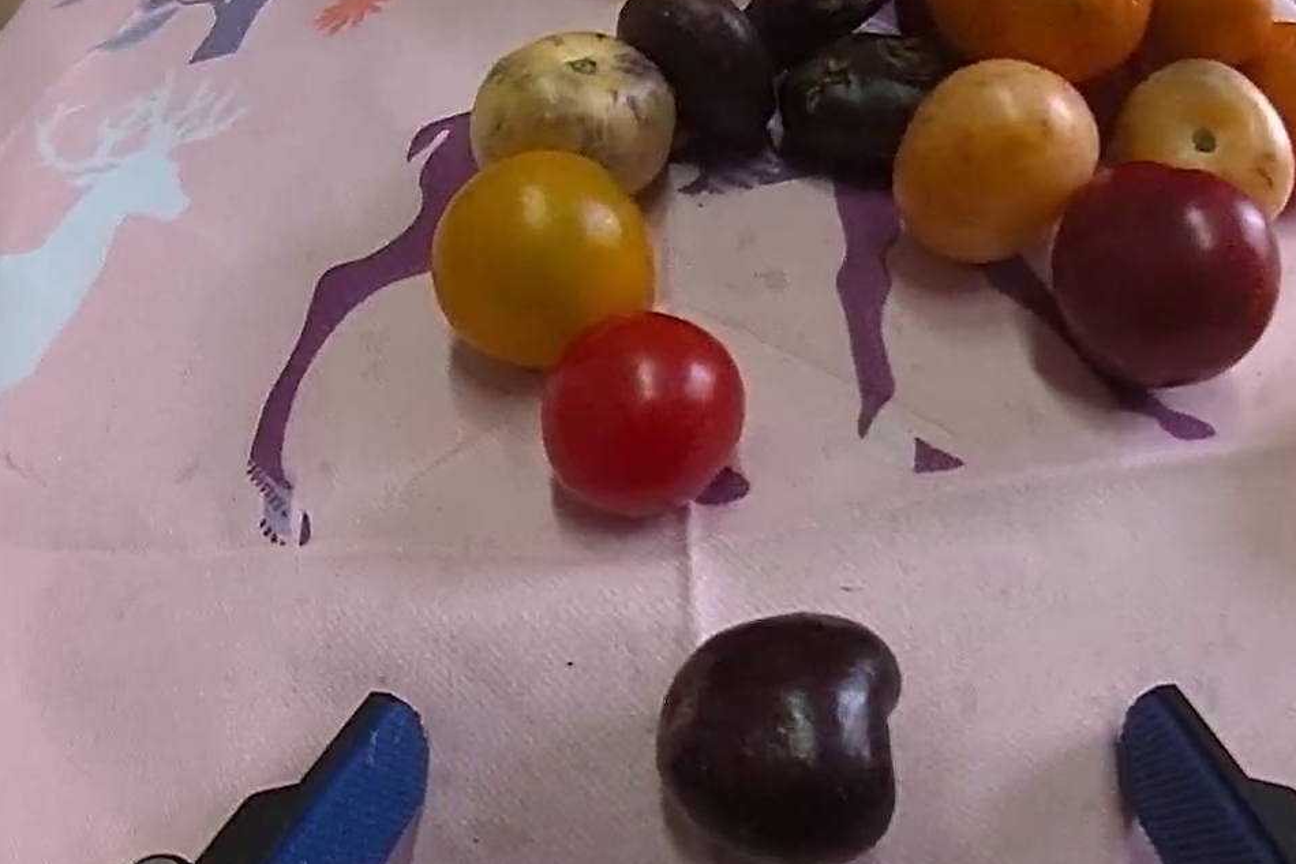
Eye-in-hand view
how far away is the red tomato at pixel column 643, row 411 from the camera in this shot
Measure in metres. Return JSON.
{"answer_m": 0.116}

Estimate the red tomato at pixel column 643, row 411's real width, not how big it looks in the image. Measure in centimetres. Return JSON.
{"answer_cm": 3.0}

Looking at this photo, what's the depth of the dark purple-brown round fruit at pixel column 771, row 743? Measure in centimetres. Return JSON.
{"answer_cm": 9.1}

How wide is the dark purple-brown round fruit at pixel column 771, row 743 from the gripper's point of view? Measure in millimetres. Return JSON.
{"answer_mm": 27}

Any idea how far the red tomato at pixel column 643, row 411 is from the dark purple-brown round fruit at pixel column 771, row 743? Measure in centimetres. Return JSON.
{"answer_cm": 4.9}

